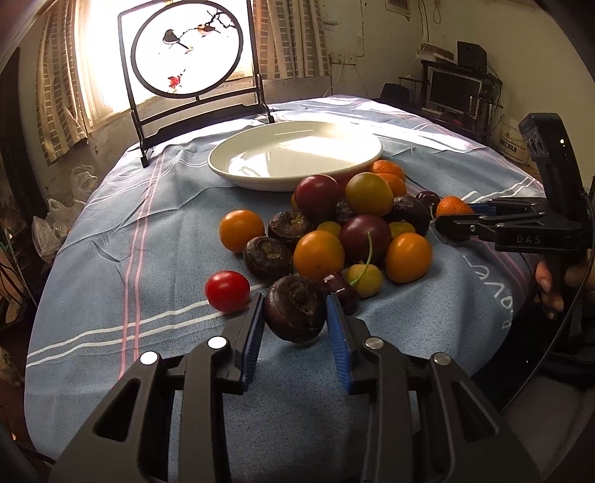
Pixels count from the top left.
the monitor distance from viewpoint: 103.3 centimetres
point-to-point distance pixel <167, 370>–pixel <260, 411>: 5.7 centimetres
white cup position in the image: not found
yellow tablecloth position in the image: no yellow tablecloth in view
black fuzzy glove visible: false
